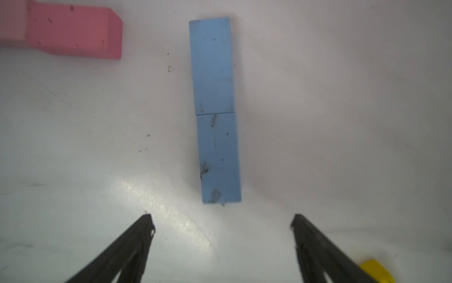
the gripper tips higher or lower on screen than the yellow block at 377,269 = higher
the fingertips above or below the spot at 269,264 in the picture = above
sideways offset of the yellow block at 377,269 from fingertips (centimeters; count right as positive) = 12.1
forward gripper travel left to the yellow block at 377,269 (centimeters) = 0.5
